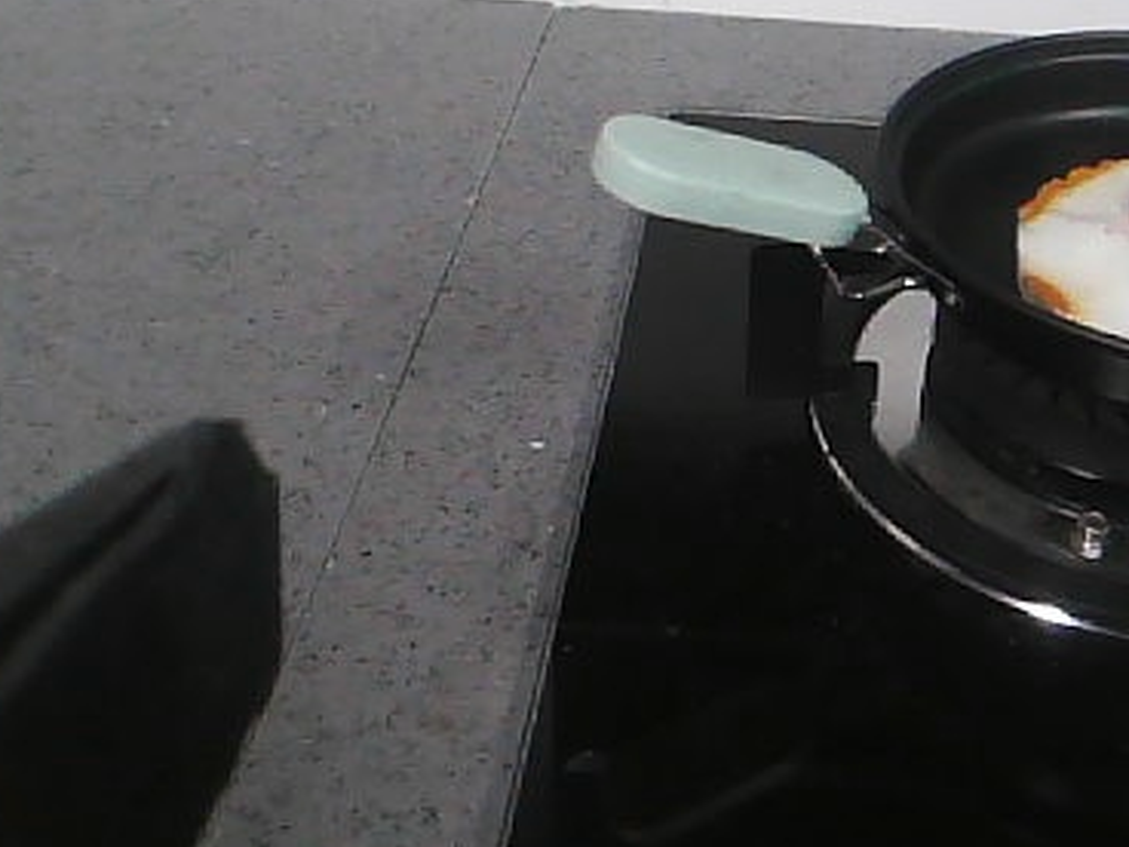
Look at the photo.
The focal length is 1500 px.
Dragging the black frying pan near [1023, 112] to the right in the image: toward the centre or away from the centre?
Away from the centre.
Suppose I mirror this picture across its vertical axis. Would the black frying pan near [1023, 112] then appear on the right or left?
Left.
